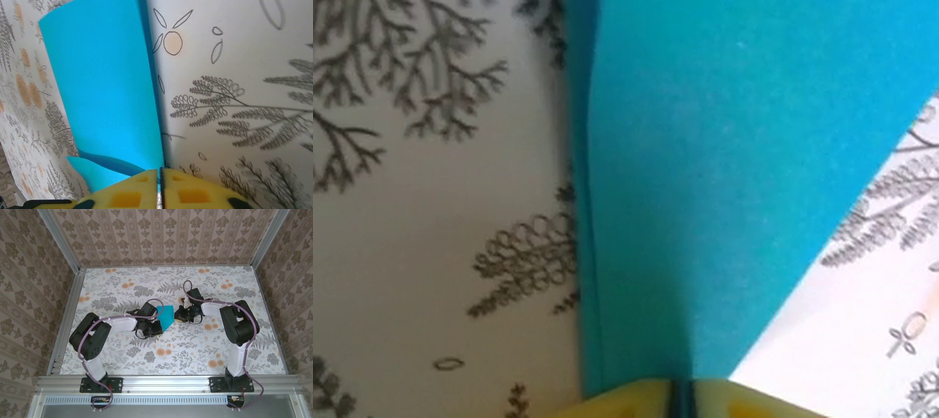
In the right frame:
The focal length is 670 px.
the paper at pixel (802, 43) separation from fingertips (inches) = 2
